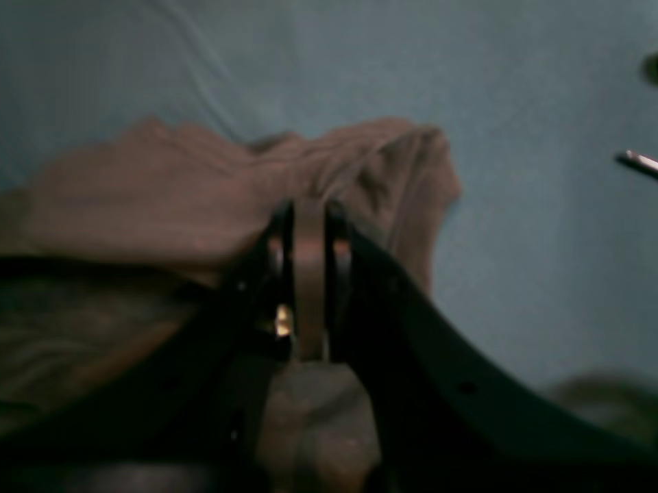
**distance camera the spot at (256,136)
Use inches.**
8.0 inches

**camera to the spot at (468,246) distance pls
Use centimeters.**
18.1 centimeters

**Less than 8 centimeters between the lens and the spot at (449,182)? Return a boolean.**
false

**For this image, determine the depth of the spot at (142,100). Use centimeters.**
21.8 centimeters

